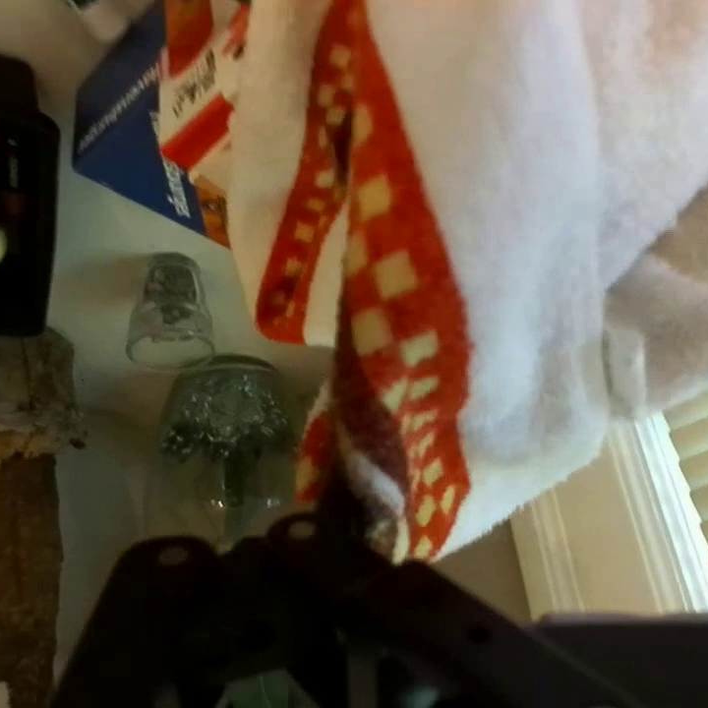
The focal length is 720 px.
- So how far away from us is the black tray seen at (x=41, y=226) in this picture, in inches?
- about 13.8 inches
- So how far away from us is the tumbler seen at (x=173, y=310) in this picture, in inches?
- about 17.2 inches
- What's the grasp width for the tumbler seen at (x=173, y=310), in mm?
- about 45 millimeters
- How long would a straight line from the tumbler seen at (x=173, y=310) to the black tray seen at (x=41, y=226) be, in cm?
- about 9.8 centimeters
